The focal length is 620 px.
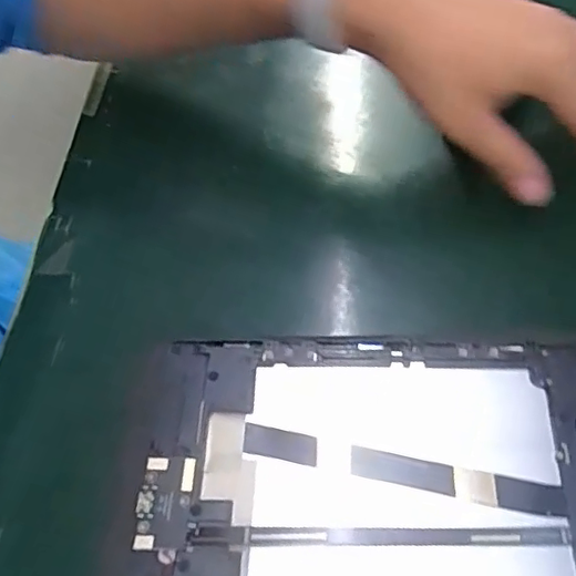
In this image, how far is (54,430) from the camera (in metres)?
0.319

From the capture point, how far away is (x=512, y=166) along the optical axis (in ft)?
1.097

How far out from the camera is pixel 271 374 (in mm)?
305

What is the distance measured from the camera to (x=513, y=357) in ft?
0.981

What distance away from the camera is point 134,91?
0.434 metres

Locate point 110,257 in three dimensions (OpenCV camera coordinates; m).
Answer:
(-0.102, -0.019, 0.376)

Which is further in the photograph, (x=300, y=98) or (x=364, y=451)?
(x=300, y=98)

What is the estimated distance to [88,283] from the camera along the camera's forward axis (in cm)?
36.6

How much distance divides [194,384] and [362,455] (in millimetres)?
85

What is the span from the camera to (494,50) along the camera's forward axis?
299 millimetres

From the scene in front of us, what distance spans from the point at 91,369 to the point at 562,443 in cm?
23.6

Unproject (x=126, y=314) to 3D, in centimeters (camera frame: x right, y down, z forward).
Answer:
(-8.8, 1.4, 35.8)

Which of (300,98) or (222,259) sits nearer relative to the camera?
(222,259)

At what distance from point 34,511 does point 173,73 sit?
0.914 feet

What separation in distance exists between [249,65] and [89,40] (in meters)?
0.110

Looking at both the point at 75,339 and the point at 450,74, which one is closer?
the point at 450,74

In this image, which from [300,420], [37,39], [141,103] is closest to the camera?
[300,420]

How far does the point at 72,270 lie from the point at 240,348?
12.0 cm

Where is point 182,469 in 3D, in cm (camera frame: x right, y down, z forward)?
(-4.5, 7.8, 28.4)

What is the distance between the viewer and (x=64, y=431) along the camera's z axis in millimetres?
318

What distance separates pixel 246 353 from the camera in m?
0.310

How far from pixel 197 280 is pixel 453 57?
0.624 ft

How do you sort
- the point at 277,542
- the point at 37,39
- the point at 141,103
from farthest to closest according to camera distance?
the point at 141,103 > the point at 37,39 > the point at 277,542
